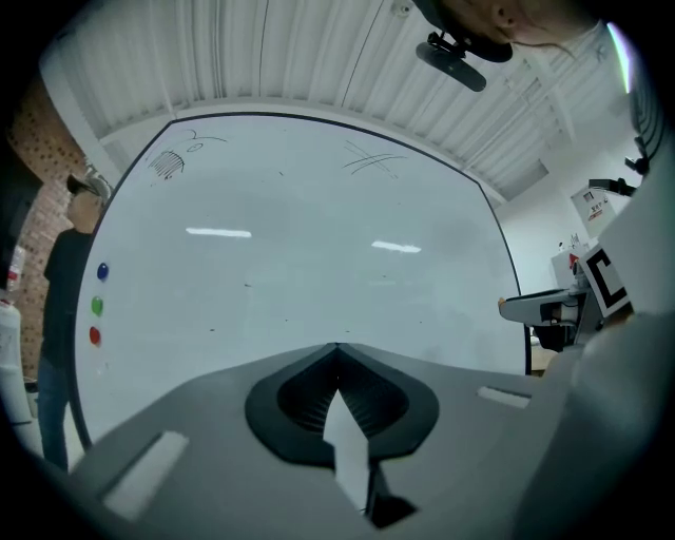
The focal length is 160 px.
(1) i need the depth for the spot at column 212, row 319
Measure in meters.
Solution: 0.159 m
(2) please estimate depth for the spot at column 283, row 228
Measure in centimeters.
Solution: 22.5 cm
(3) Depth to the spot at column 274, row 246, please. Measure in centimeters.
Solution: 21.2 cm
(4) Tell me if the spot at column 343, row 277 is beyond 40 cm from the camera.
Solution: No
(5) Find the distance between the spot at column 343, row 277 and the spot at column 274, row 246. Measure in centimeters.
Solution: 10.6 cm
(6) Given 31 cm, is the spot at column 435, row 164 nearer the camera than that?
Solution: No
